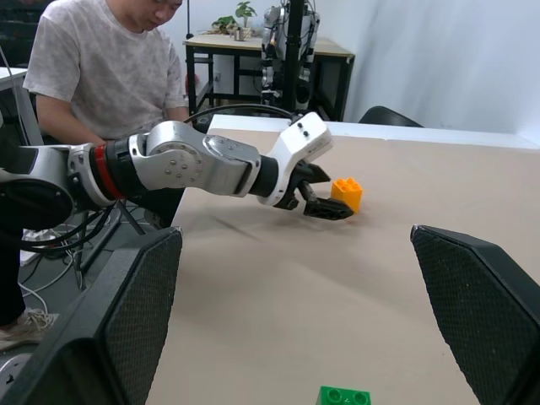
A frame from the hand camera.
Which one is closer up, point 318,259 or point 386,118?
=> point 318,259
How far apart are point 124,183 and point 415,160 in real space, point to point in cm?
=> 51.8
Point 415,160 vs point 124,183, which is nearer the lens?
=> point 124,183
